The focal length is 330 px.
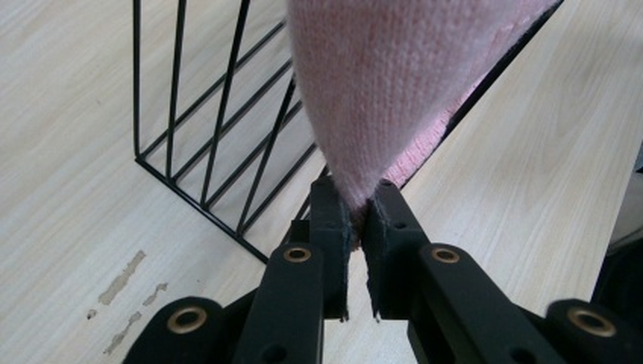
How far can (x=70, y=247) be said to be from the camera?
219 millimetres

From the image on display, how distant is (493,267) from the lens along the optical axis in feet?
0.814

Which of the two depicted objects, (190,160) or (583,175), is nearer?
(190,160)

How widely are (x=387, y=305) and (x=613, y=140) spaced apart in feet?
1.115

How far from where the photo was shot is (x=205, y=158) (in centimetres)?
25.2

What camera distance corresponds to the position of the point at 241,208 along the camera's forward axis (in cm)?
24.1

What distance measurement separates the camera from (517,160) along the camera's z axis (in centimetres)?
28.2

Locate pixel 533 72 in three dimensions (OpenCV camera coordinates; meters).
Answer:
(0.207, -0.106, 0.316)

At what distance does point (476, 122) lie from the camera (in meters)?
0.290

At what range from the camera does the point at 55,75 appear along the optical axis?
0.258 metres

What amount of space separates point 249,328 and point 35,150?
273mm

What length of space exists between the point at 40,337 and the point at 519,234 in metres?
0.341

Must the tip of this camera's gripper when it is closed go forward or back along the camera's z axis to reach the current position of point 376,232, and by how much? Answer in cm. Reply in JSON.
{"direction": "back", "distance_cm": 2.7}

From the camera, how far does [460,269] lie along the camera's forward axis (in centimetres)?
6.7

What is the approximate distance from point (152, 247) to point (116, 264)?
25 mm

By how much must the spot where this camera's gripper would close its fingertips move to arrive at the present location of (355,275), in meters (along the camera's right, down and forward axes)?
(0.015, 0.060, 0.122)

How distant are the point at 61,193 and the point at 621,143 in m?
0.466

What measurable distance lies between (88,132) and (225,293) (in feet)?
0.524

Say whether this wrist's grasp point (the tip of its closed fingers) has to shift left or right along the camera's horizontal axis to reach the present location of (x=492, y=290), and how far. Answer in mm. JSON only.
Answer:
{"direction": "right", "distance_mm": 21}

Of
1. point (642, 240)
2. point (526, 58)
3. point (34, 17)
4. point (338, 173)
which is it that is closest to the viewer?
point (338, 173)

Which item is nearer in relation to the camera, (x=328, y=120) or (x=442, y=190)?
(x=328, y=120)

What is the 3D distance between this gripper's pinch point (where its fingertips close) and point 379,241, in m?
0.031

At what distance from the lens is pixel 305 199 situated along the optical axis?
0.245 m

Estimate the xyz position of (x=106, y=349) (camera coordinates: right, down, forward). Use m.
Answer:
(-0.133, 0.105, 0.203)

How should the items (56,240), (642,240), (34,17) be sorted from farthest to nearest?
(642,240) → (34,17) → (56,240)

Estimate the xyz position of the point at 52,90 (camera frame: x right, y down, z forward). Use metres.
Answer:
(-0.209, -0.071, 0.254)
